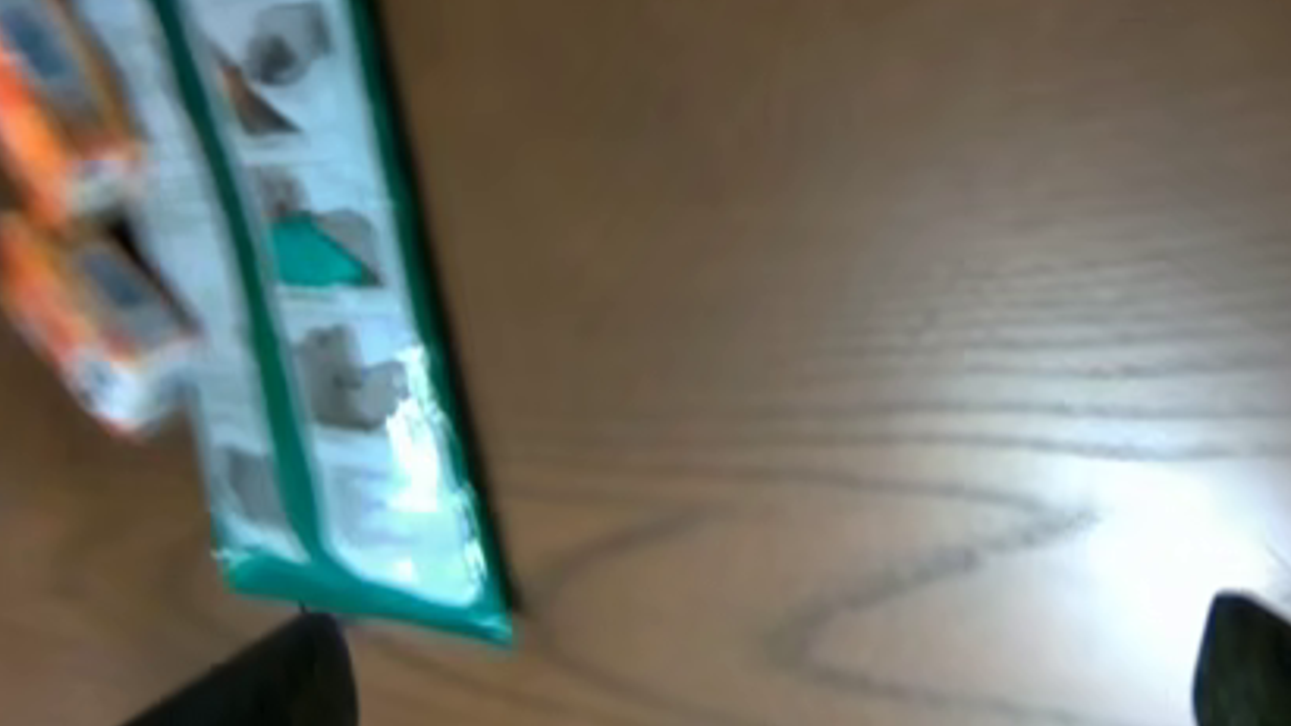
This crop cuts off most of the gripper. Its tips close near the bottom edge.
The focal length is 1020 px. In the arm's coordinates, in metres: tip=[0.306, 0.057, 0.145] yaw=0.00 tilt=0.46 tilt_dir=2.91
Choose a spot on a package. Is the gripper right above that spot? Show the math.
Package: at (20, 61)
Spot straight below the gripper: (1057, 279)
Error right in the image: about -0.311 m
Error up in the image: about 0.037 m
Image right, in the arm's axes = (cos(yaw), sin(yaw)) = (cos(0.00), sin(0.00)) = (1.000, 0.000)
Image up, in the arm's axes = (-sin(yaw), cos(yaw)) = (0.000, 1.000)
Move = error right * image right + error up * image up = -0.311 * (1.000, 0.000) + 0.037 * (0.000, 1.000) = (-0.311, 0.037) m
New position = tip + move = (0.306, 0.057) + (-0.311, 0.037) = (-0.005, 0.094) m
Length of the move = sqrt((-0.311)^2 + 0.037^2) = 0.313 m
Lined up (within 0.02 m)? 0.313 >= 0.02, so no
